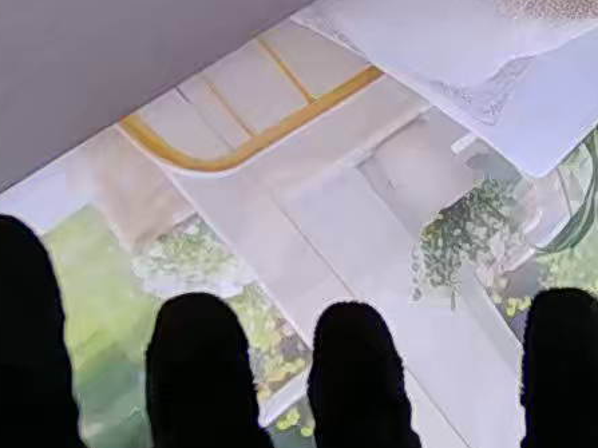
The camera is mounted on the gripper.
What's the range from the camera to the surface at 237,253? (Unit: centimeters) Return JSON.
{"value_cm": 47.1}
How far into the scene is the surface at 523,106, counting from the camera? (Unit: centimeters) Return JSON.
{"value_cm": 56.9}
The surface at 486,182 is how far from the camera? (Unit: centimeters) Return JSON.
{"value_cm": 54.4}
